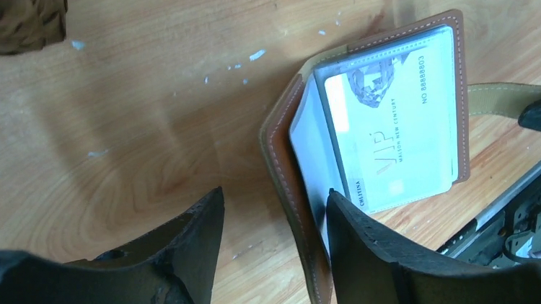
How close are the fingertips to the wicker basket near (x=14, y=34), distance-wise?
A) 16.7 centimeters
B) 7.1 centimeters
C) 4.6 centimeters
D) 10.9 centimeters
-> D) 10.9 centimeters
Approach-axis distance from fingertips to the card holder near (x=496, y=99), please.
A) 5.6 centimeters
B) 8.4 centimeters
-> A) 5.6 centimeters
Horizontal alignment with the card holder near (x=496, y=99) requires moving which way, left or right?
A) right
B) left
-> A) right
